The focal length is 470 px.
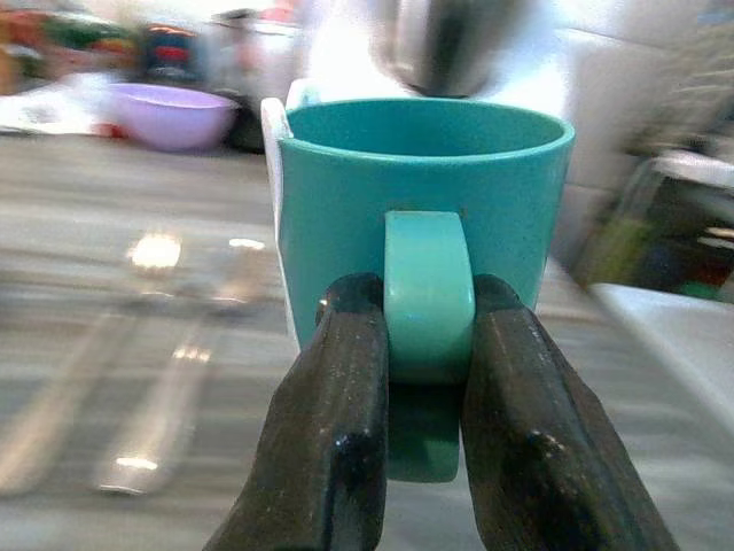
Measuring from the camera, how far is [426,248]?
8.4 cm

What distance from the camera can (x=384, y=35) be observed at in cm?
52.5

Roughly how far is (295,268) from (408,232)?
1.82 inches

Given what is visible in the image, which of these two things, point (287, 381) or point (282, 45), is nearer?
point (287, 381)

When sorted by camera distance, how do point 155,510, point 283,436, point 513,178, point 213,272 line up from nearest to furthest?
point 283,436, point 513,178, point 155,510, point 213,272

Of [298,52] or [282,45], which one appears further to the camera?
[282,45]

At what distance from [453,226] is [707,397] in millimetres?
316

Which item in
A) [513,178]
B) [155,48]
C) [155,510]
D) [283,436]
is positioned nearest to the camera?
[283,436]

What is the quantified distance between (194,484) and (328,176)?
5.62 inches

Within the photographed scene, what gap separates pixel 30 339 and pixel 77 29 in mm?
521

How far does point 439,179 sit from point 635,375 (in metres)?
0.280

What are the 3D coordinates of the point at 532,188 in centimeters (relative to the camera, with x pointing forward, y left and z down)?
(10.2, -3.7, -1.8)

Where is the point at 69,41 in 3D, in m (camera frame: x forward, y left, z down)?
(0.578, 0.368, -0.281)

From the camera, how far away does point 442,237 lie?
0.283 ft

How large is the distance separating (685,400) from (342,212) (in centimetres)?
32.6

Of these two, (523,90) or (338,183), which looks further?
(523,90)

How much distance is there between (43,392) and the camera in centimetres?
20.7

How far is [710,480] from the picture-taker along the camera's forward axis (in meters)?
0.228

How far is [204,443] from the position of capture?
19.6 centimetres

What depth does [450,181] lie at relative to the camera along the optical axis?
92 millimetres

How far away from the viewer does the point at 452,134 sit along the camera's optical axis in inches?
6.61

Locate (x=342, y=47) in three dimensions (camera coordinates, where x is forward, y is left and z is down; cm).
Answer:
(53.5, 2.7, -25.4)

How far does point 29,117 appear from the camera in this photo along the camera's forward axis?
0.567m
